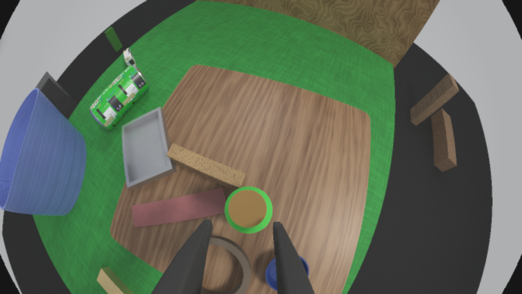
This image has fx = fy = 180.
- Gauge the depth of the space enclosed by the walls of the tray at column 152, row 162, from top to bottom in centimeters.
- 1 centimeter
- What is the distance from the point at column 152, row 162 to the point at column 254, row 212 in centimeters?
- 20 centimeters
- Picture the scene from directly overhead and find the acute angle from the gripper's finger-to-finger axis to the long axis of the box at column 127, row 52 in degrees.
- 51 degrees
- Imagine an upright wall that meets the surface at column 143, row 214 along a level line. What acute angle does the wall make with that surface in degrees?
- 90 degrees
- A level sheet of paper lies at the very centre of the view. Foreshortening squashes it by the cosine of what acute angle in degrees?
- 23 degrees
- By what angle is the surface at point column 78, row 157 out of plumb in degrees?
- 7 degrees
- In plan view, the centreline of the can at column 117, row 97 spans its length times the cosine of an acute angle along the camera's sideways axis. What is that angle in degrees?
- 54 degrees
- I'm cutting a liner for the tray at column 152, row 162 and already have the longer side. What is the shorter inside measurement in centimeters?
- 7 centimeters
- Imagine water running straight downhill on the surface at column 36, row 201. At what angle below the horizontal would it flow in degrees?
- 85 degrees
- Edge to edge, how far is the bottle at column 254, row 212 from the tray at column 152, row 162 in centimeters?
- 10 centimeters
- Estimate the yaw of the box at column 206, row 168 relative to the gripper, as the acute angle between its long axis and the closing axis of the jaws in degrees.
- 20 degrees
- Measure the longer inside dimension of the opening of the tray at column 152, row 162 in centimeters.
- 10 centimeters
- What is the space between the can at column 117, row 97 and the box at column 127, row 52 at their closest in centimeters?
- 8 centimeters
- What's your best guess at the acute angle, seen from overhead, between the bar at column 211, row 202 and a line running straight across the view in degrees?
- 15 degrees
